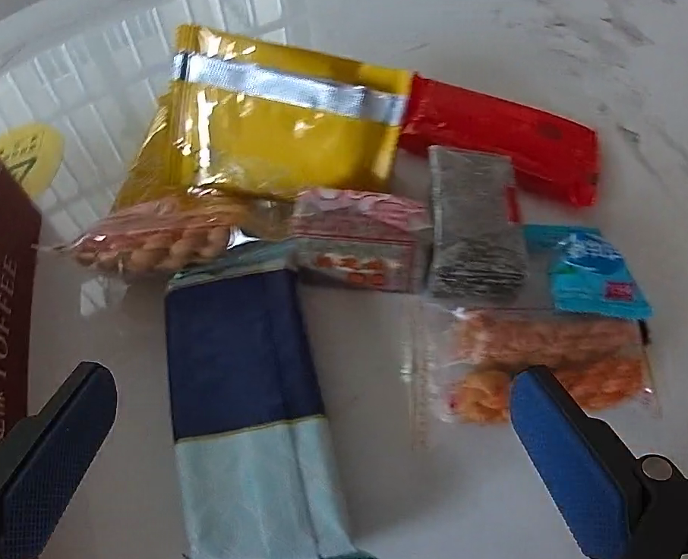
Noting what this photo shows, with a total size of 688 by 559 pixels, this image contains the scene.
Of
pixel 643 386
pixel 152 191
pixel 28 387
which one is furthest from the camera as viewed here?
pixel 152 191

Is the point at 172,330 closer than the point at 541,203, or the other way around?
the point at 172,330

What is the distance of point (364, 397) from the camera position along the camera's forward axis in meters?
0.17

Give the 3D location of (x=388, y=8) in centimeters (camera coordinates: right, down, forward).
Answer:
(3.6, -19.8, 30.3)

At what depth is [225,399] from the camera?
151 millimetres

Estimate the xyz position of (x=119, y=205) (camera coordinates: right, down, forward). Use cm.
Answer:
(-10.9, -3.5, 20.7)

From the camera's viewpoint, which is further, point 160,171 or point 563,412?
point 160,171

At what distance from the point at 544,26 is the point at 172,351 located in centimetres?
32.9

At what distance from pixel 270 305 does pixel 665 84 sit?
0.31m

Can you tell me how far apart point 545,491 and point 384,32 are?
284mm

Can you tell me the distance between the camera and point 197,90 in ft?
0.57

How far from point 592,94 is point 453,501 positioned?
246mm

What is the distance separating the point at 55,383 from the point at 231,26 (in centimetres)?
27.1

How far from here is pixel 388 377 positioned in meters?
0.17

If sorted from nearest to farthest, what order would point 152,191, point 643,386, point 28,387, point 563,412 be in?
point 563,412, point 643,386, point 28,387, point 152,191

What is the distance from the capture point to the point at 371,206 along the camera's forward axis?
0.17 metres

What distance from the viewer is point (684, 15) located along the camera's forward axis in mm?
320

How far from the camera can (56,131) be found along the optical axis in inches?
9.98

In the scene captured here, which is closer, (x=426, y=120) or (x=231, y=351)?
(x=231, y=351)

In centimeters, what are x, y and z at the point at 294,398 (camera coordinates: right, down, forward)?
(-1.6, 4.0, 15.1)

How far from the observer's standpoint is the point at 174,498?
0.15 meters

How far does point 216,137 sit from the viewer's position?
0.18m

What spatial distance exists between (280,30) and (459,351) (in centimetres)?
25.4
